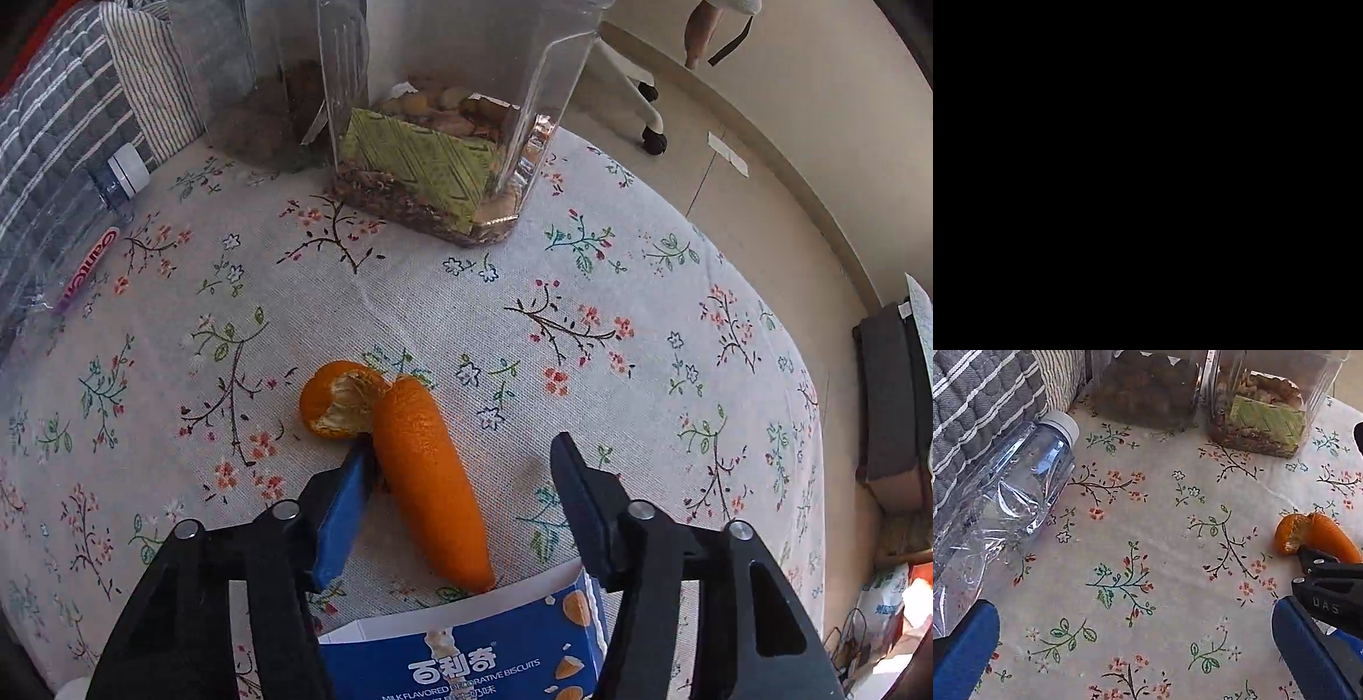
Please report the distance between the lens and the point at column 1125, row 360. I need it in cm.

~24.9 centimetres

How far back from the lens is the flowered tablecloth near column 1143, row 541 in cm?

~24.5 centimetres

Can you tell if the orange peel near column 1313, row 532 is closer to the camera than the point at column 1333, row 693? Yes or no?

no

